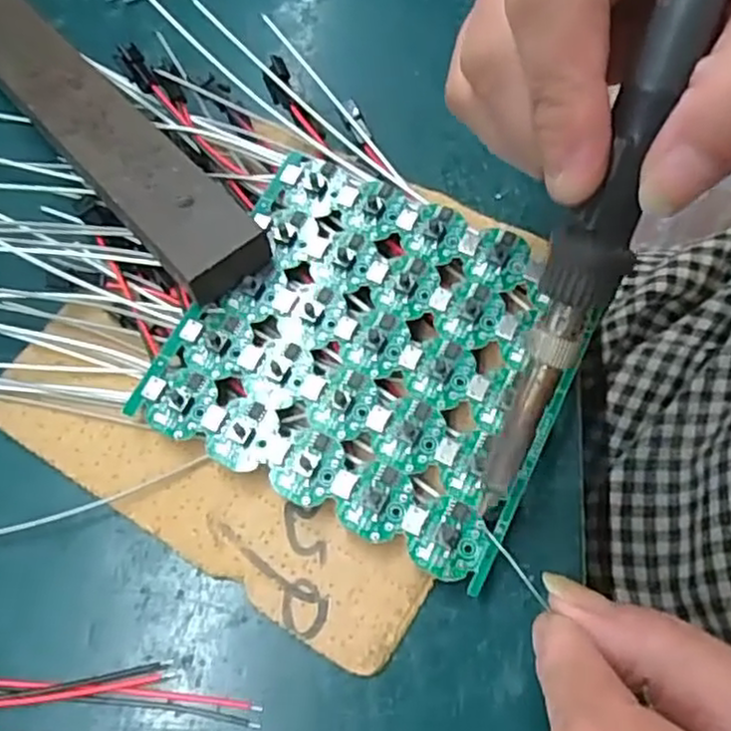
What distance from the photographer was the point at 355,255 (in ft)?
0.775

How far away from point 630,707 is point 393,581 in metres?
0.081

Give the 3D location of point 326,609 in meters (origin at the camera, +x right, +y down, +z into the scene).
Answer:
(-0.011, 0.069, 0.206)

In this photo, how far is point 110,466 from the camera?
0.742ft

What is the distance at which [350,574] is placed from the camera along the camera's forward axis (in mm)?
210

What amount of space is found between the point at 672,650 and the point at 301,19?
0.913 ft

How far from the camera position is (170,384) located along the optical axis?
22.6 cm

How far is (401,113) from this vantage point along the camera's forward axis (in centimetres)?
28.6

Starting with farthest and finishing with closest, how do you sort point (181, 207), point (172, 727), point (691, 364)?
point (691, 364), point (181, 207), point (172, 727)

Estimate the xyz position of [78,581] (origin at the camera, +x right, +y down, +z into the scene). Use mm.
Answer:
(-85, 63, 214)

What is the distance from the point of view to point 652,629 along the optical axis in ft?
0.542

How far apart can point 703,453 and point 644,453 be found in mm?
23

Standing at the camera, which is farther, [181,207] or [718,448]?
[718,448]

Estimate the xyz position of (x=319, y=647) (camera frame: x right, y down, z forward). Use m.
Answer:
(-0.013, 0.078, 0.202)

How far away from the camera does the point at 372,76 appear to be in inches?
11.61

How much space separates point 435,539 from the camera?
8.05 inches

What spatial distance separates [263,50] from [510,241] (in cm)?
15.5

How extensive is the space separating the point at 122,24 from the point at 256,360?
0.186 meters

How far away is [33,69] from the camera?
0.271 m

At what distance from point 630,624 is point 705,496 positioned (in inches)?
5.81

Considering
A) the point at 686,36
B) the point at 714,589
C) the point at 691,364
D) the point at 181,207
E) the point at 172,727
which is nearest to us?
the point at 686,36

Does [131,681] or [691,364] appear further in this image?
[691,364]

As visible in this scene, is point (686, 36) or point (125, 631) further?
point (125, 631)
